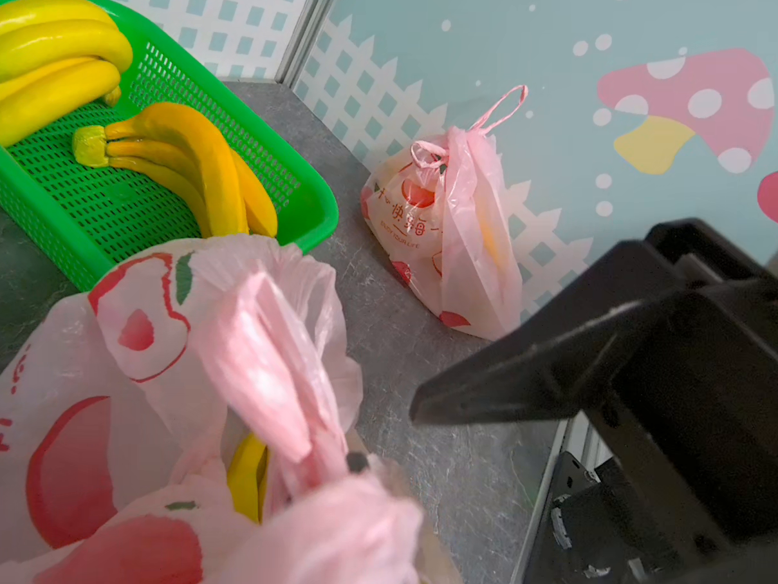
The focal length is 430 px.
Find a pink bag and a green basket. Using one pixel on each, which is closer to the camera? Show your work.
Pink bag: at (430, 200), depth ≈ 54.0 cm
Green basket: at (112, 200), depth ≈ 43.2 cm
Depths: 43.2 < 54.0
Answer: green basket
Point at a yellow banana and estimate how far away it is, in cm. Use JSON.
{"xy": [35, 9], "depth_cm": 37.8}
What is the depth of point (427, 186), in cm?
54.1
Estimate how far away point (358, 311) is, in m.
0.513
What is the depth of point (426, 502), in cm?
39.0
